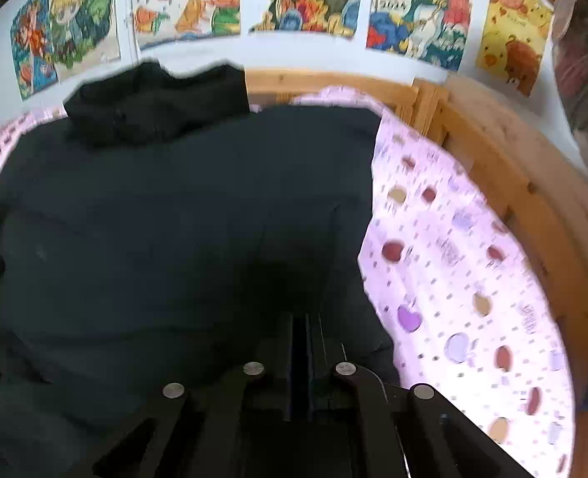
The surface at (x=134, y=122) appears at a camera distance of 8.9 inches.
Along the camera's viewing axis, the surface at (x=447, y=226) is 7.2 inches out.
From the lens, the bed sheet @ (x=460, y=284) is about 5.8 inches away.
